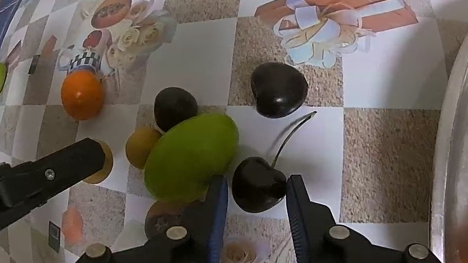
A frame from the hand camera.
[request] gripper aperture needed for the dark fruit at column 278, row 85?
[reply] roughly 2.8 cm
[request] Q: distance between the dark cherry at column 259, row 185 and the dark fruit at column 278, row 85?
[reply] roughly 4.9 cm
